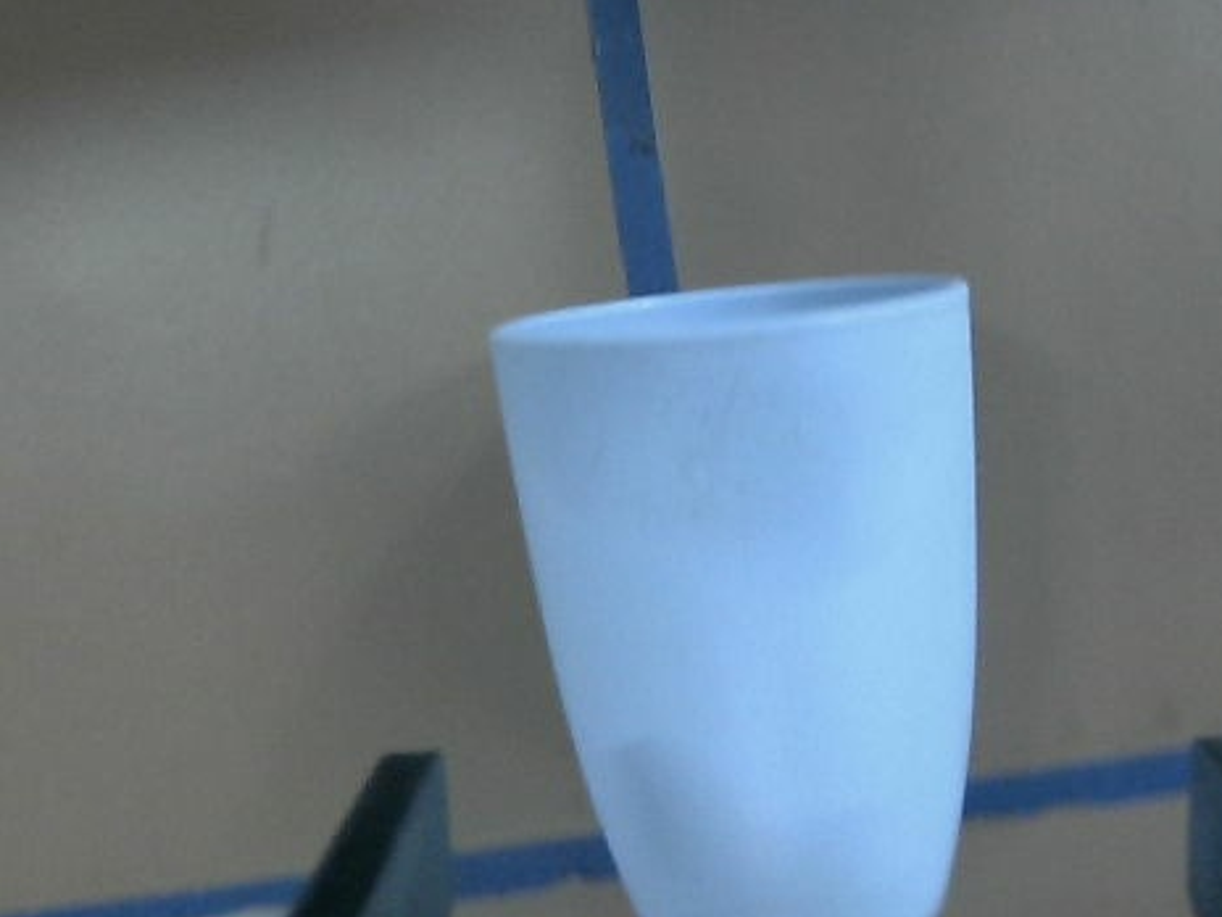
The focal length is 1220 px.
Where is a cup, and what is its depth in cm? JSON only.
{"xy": [746, 459], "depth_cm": 16.5}
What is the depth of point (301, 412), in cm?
23.4
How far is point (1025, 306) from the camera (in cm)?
24.4
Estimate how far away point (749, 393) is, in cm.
16.4
